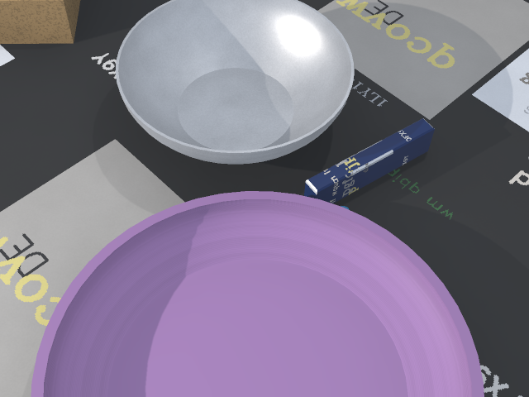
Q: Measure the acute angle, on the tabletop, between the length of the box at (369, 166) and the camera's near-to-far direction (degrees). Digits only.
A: 54
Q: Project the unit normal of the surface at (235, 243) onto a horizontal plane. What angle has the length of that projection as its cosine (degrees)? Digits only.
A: 64
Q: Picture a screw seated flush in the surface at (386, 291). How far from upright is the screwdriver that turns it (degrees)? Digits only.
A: 27
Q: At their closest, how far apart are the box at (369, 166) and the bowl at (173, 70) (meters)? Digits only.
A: 0.015
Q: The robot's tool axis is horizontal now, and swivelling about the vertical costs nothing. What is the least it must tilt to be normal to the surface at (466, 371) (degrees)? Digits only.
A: 21
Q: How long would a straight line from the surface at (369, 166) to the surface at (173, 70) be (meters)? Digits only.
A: 0.124
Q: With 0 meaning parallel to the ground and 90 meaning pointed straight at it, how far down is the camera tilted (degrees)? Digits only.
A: 53
